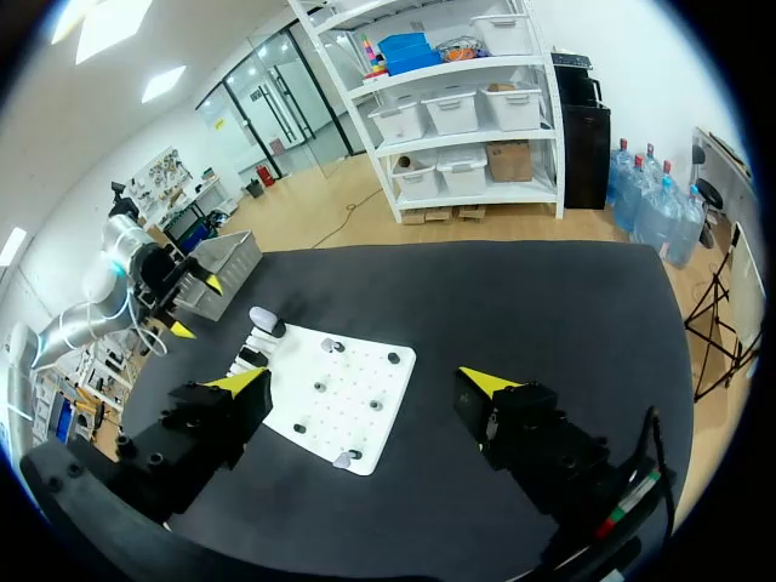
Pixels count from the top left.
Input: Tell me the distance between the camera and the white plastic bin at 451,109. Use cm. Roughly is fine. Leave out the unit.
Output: 109
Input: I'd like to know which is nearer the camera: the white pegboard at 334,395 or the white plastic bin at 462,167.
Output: white pegboard
